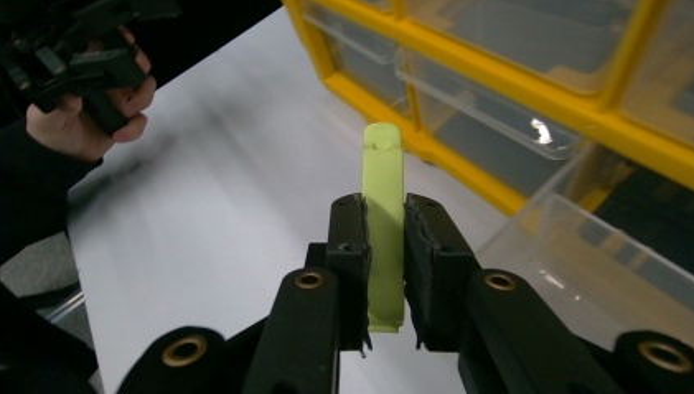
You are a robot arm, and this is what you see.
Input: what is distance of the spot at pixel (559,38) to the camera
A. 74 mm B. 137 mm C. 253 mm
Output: B
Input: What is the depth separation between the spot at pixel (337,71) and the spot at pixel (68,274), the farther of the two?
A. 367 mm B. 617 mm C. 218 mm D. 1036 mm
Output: D
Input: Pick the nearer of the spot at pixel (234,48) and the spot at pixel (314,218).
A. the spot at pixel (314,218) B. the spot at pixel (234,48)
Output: A
